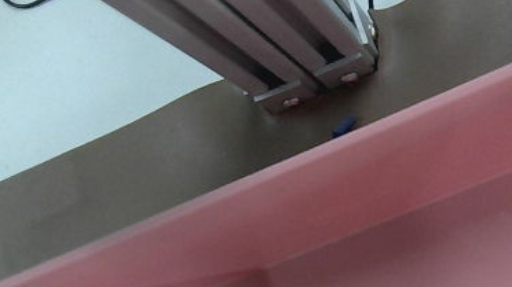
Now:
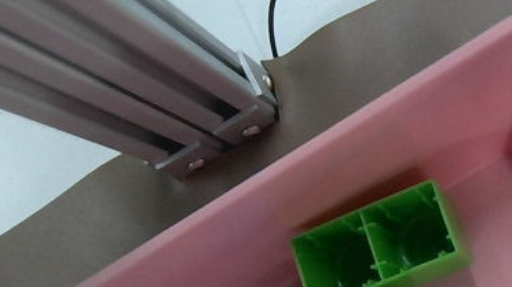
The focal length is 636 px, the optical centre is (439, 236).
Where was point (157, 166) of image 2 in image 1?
[255, 99]
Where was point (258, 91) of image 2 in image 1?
[364, 39]
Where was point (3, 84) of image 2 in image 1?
out of view
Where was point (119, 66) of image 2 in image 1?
out of view
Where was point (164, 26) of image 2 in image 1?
out of view
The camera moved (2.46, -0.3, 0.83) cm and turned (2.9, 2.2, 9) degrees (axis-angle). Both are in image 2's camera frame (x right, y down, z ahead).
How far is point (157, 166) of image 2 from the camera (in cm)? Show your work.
Same point in image 1: (255, 99)
Lens distortion: small
With the camera's turn undone = (255, 99) rotated by (-2.9, -2.2, -9) degrees = (213, 163)
Disparity in x = 213 - 157 = 56 px
Pixels from centre = 213 - 439 = -226 px
Depth = (focal length * move right - pixels from centre * move ahead) / disparity = (636 * 2.46 - (-226) * 0.83) / 56 = (1564.56 - (-187.58)) / 56 = 1752.14 / 56 = 31.3 cm
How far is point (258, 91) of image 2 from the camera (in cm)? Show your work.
Same point in image 1: (364, 39)
Lens distortion: small
With the camera's turn undone = (364, 39) rotated by (-2.9, -2.2, -9) degrees = (313, 88)
Disparity in x = 313 - 258 = 55 px
Pixels from centre = 313 - 439 = -126 px
Depth = (focal length * move right - pixels from centre * move ahead) / disparity = (636 * 2.46 - (-126) * 0.83) / 55 = (1564.56 - (-104.58)) / 55 = 1669.14 / 55 = 30.3 cm
